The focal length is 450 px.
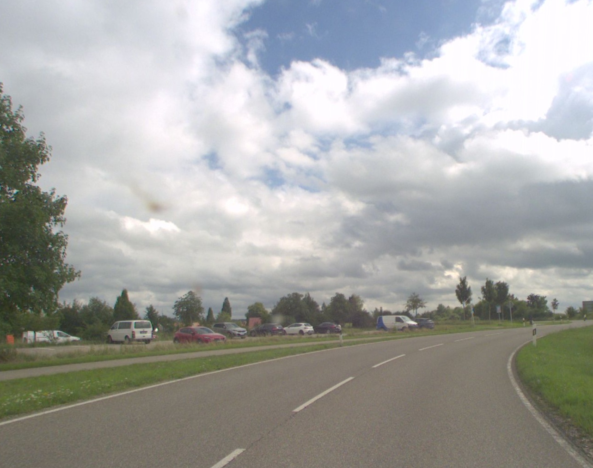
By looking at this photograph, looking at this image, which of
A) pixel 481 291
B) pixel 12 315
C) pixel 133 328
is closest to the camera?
pixel 12 315

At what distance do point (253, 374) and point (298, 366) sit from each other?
2.00m

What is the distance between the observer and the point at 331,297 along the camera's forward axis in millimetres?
60572

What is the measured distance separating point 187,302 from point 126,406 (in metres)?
39.6

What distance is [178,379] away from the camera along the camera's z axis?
34.1ft

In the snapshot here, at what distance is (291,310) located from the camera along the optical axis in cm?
5857

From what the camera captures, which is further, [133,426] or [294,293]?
[294,293]

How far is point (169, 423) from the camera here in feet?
20.0

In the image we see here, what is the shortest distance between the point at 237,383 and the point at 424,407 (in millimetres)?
4469

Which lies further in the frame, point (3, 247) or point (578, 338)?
point (578, 338)

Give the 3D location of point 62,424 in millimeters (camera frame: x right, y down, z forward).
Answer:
(-3209, 2634, 6314)

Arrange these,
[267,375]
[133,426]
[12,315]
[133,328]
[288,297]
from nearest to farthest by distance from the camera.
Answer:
1. [133,426]
2. [267,375]
3. [12,315]
4. [133,328]
5. [288,297]

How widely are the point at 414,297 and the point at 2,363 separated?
6233 cm

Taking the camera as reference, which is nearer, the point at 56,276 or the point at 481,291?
the point at 56,276

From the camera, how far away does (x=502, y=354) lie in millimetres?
14900

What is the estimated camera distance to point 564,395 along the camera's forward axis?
6.70 metres

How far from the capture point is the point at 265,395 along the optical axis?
8089mm

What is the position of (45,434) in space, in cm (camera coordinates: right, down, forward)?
(-312, 250, 572)

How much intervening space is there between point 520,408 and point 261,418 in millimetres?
4140

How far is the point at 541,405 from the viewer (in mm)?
6856

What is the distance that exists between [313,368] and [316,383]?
2365 millimetres

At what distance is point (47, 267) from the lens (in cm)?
1688

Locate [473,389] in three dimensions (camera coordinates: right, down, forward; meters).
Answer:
(3.61, 3.07, 8.33)
